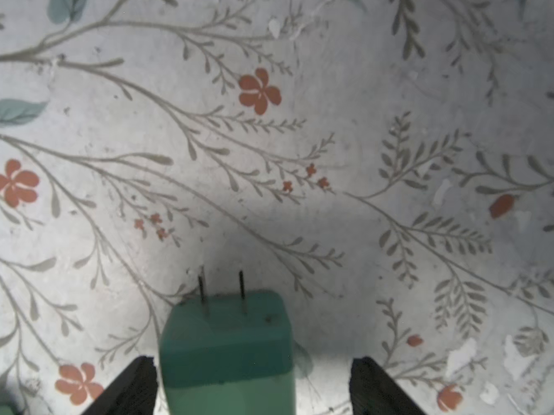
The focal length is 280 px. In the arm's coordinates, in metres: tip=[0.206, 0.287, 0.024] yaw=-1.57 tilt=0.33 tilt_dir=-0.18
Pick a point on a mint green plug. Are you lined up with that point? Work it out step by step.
Mint green plug: at (228, 373)
Spot straight below the gripper: (261, 373)
Error right in the picture ≈ -0.010 m
Error up in the picture ≈ 0.008 m
Picture right, in the arm's axes = (cos(yaw), sin(yaw)) = (cos(-1.57), sin(-1.57)) = (0.001, -1.000)
Picture up, in the arm's axes = (-sin(yaw), cos(yaw)) = (1.000, 0.001)
Move = error right × picture right + error up × picture up = -0.010 × (0.001, -1.000) + 0.008 × (1.000, 0.001) = (0.008, 0.010) m
Target = tip + move = (0.206, 0.287) + (0.008, 0.010) = (0.214, 0.297) m
Distance to move = √(0.008² + 0.010²) = 0.013 m
Lined up (within 0.02 m)? 0.013 < 0.02, so yes
